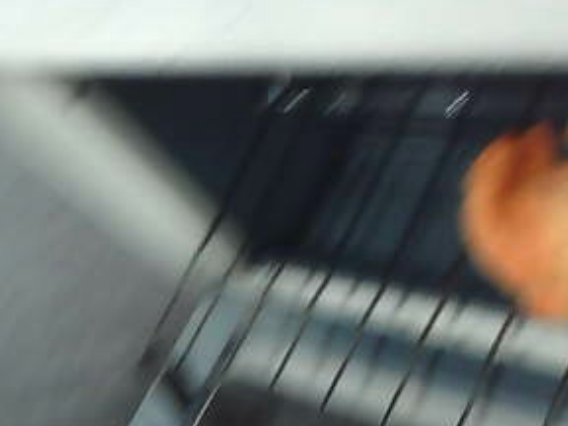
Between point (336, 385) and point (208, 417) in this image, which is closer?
point (336, 385)

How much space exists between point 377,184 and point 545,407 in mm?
130

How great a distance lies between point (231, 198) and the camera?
38.1 centimetres

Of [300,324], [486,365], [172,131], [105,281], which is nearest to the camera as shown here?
[486,365]

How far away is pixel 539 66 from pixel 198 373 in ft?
0.975

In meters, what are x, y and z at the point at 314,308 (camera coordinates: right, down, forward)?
(0.013, 0.039, 0.366)

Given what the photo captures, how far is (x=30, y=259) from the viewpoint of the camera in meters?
0.561

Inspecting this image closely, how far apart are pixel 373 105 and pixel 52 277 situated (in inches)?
9.20

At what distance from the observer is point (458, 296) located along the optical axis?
1.073 feet

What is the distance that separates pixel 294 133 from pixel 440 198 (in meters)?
0.071

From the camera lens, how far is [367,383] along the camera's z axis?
377 mm

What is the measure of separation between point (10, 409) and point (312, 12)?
365 millimetres

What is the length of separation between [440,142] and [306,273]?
89 millimetres

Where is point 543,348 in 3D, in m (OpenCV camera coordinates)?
(0.085, 0.045, 0.302)

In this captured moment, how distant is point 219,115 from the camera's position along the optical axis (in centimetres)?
37.6

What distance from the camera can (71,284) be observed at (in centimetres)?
52.4

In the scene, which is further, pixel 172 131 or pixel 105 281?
pixel 105 281

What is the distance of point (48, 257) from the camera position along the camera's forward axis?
552 millimetres

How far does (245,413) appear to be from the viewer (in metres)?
0.401

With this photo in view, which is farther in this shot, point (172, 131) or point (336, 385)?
point (336, 385)

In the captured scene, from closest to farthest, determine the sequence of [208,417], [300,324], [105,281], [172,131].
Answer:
[172,131] → [300,324] → [208,417] → [105,281]

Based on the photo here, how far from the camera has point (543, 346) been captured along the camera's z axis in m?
0.301

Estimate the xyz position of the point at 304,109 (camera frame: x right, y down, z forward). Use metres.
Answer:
(0.009, -0.047, 0.413)
